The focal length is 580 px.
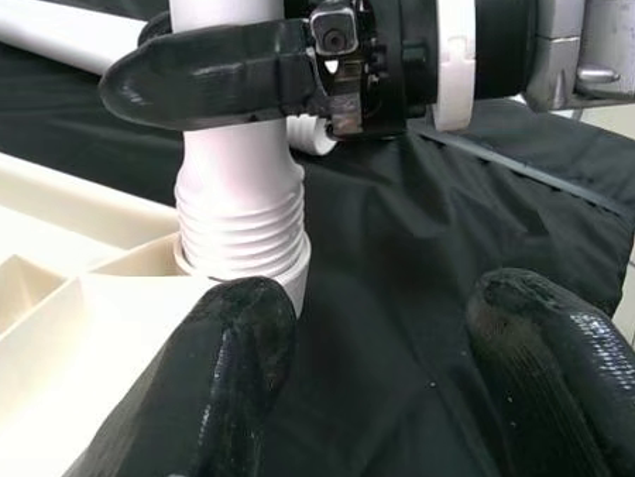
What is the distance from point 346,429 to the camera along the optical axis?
21.8cm

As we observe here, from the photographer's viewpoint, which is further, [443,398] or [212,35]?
[443,398]

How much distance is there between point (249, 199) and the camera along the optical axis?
210 millimetres

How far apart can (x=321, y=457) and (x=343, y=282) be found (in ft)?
0.32

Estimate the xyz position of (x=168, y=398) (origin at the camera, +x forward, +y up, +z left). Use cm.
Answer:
(6.3, -1.8, 1.7)

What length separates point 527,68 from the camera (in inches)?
6.80

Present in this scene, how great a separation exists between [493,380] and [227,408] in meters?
0.04

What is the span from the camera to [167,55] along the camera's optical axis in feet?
0.53

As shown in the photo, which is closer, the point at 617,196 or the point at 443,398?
the point at 443,398

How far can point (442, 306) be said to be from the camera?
27.6 cm

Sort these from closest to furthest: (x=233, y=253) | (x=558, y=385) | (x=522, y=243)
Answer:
(x=558, y=385) → (x=233, y=253) → (x=522, y=243)

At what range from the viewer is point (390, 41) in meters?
0.16

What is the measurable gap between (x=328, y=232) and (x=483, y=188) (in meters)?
0.11

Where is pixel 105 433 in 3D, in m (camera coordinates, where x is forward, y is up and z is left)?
(0.065, -0.022, 0.024)

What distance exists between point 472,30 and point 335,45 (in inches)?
1.54

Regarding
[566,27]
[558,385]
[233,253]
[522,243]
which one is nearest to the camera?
[558,385]

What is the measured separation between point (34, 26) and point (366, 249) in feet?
1.09

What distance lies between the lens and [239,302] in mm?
83

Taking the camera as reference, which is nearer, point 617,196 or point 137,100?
point 137,100

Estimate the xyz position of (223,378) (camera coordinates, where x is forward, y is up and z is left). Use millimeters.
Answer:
(66, -16, 11)

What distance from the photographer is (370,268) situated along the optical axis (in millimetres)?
296

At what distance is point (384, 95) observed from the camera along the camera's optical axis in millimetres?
172
